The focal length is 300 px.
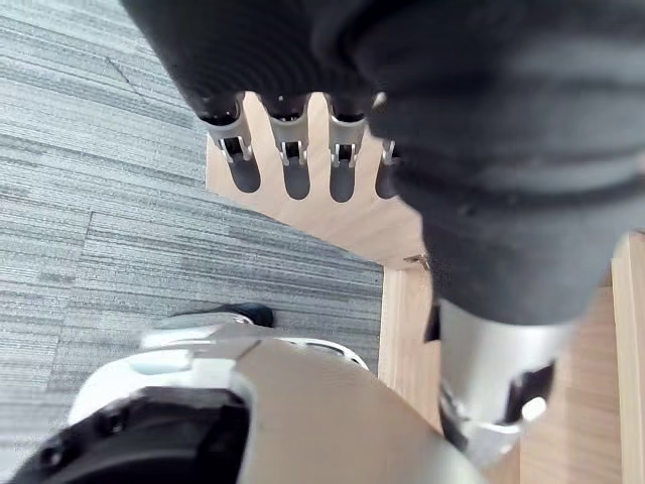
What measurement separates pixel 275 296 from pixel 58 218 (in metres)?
0.388

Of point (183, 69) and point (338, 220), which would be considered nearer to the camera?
point (183, 69)

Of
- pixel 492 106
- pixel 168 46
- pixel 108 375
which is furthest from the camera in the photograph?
pixel 108 375

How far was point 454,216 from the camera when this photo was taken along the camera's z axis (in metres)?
0.046

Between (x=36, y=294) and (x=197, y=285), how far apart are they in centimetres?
23.2

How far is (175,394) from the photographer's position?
8.9 centimetres

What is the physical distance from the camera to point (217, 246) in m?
0.598

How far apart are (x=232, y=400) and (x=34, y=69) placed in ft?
2.484

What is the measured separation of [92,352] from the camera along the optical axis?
495 mm

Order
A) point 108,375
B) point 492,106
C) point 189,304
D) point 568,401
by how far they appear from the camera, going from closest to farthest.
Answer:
point 492,106 < point 108,375 < point 189,304 < point 568,401

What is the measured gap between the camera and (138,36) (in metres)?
0.607

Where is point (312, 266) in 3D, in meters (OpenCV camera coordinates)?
(-0.041, 0.035, 0.667)

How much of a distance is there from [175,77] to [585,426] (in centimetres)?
83.1

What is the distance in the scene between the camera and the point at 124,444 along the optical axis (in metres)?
0.070

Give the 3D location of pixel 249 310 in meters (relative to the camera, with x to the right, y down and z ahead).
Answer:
(-0.160, 0.115, 0.592)

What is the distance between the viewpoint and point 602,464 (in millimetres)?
552

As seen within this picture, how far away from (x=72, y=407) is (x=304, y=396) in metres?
0.619

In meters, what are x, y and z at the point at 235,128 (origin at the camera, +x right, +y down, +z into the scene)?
(-0.039, -0.050, 0.125)

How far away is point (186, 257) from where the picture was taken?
22.60 inches

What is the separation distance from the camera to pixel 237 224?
620mm

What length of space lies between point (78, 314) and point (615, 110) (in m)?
0.653

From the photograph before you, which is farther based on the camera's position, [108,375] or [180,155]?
[180,155]

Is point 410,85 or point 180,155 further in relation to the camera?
point 180,155
